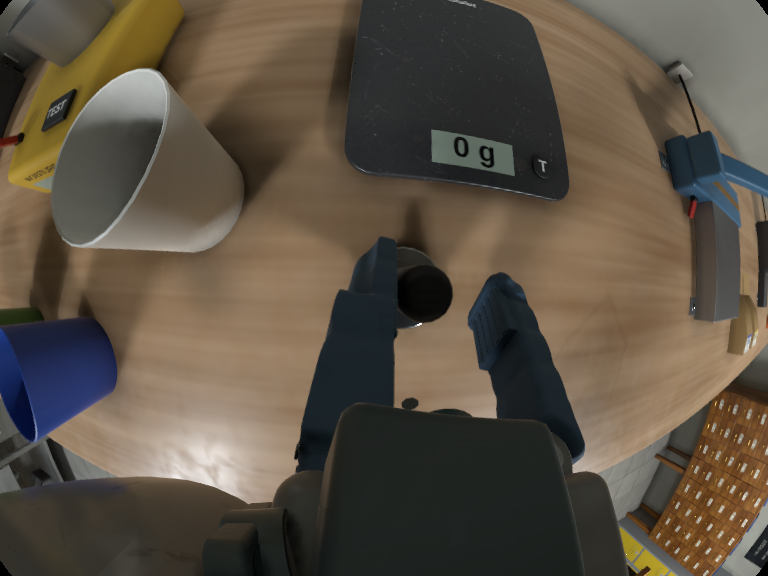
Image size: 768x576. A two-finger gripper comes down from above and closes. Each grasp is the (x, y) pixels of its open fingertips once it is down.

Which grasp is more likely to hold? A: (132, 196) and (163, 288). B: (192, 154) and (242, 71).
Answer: A

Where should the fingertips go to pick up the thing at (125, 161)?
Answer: [[132, 270], [210, 99]]

